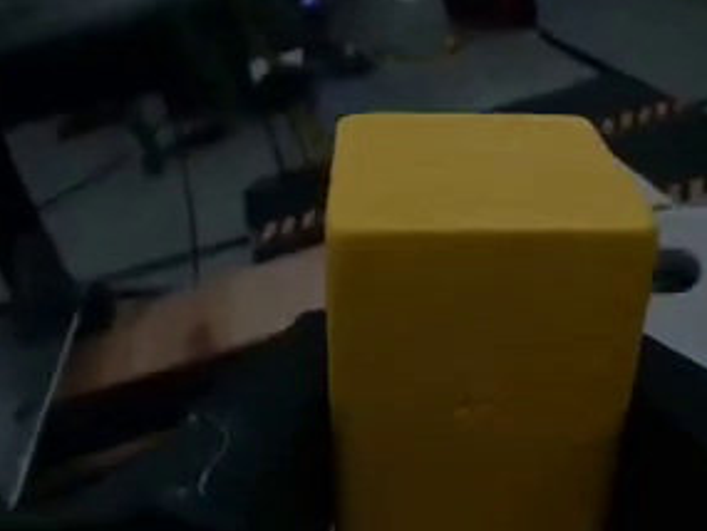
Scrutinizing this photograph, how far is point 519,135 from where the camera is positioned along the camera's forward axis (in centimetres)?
8.7

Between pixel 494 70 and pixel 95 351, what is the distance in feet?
9.919

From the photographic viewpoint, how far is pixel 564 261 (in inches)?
2.84

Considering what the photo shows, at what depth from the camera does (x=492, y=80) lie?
3.133 meters

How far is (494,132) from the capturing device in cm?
8.8

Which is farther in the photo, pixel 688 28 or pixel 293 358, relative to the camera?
pixel 688 28

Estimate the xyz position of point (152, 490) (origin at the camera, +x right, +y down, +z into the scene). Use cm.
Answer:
(-1.5, 1.7, 6.3)

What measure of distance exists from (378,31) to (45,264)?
10.866 feet

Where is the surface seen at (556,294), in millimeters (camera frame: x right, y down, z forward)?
(19, 3, 74)

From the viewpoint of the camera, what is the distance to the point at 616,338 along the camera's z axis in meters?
0.076

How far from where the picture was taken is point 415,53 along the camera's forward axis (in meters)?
3.643

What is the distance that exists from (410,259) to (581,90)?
2937 millimetres

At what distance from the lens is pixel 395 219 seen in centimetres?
7.2

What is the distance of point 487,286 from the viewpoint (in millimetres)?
73

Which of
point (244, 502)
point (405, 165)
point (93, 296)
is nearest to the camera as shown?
point (244, 502)

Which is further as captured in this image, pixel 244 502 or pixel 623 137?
pixel 623 137

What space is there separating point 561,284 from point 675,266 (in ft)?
0.691

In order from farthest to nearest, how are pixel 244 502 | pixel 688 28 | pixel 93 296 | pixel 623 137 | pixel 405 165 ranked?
pixel 688 28
pixel 623 137
pixel 93 296
pixel 405 165
pixel 244 502

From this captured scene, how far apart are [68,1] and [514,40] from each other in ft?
10.231

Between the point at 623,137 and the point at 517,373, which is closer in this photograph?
the point at 517,373

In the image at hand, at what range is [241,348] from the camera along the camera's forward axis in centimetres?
38.7

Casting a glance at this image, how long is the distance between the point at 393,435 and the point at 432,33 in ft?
12.088

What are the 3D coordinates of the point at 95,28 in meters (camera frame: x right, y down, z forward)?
(-0.179, -0.165, 0.554)
